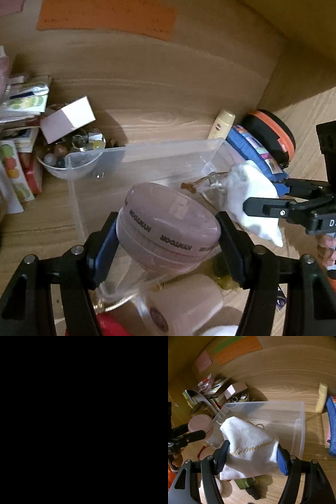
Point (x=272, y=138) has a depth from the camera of 35.2 cm.
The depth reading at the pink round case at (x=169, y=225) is 7.8 cm.
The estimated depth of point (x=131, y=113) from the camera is 30.9 cm.
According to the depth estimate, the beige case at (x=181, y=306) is 11.0 cm from the camera.
